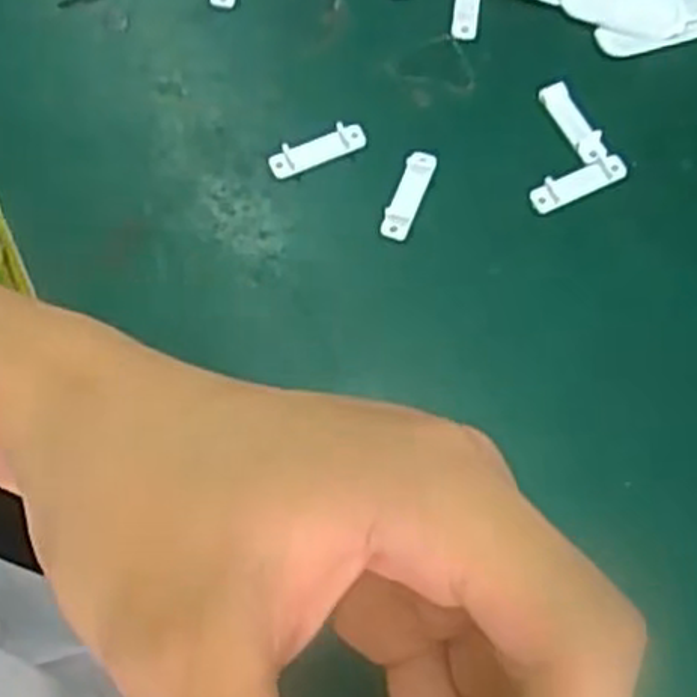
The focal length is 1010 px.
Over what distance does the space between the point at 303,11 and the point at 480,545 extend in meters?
0.316

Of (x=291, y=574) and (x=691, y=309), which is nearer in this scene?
(x=291, y=574)

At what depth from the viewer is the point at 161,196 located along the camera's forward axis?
38.6 cm

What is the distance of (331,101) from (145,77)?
0.076 m

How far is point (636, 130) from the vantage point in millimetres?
383

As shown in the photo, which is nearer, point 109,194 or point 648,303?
point 648,303

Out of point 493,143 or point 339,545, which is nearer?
point 339,545

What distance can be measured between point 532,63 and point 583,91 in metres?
0.023

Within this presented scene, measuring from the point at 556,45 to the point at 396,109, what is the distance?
0.070m

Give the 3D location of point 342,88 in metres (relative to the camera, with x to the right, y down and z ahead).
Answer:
(-0.002, -0.100, 0.400)

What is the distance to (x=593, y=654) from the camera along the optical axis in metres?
0.152

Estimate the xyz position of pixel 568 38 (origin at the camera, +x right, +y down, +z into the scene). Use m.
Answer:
(0.087, -0.122, 0.404)

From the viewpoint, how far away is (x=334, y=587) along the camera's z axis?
0.551 feet

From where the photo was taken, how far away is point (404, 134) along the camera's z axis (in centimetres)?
38.7

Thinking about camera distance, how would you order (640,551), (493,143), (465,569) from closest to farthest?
(465,569) < (640,551) < (493,143)

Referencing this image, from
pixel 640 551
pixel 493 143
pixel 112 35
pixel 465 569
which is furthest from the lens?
pixel 112 35

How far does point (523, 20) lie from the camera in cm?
41.1

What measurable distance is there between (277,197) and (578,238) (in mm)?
113

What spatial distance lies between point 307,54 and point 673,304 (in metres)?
0.176

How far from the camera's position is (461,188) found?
379 millimetres

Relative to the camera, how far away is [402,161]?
0.380 m

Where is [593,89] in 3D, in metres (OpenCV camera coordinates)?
(0.095, -0.100, 0.393)

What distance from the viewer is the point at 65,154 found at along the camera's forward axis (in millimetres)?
404
